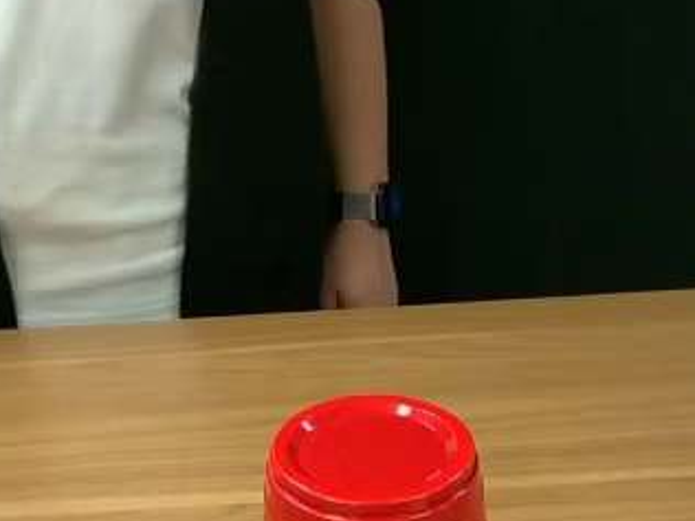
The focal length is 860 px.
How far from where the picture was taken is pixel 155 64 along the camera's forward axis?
2.015ft

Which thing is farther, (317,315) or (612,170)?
(612,170)

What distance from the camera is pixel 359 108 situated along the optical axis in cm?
69.2

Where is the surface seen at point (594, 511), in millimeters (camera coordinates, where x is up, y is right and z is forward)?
(-118, 116, 401)

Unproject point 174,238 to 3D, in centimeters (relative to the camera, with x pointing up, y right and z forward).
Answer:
(1.6, -13.4, 65.8)

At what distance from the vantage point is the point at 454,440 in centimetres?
24.3

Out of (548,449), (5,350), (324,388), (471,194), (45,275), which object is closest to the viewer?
(548,449)

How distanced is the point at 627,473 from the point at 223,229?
35.3 centimetres

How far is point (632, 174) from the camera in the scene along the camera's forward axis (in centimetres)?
88.3

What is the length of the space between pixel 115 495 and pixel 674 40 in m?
0.681

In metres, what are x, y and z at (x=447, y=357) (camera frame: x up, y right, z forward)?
(-0.064, 0.064, 0.559)

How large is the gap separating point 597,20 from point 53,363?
582 millimetres

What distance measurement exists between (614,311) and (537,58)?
31.2cm

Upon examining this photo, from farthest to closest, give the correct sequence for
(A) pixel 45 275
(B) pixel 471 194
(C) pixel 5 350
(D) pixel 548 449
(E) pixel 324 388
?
1. (B) pixel 471 194
2. (A) pixel 45 275
3. (C) pixel 5 350
4. (E) pixel 324 388
5. (D) pixel 548 449

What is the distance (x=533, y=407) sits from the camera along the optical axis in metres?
0.492

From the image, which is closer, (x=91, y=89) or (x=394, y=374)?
(x=394, y=374)

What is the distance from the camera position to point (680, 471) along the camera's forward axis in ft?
1.404

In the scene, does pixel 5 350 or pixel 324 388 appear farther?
pixel 5 350

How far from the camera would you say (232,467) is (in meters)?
0.445

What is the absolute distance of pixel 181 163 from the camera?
0.643 metres

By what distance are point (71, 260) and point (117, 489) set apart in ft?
0.876

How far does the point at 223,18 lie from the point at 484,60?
29.9 cm

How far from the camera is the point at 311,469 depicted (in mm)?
233
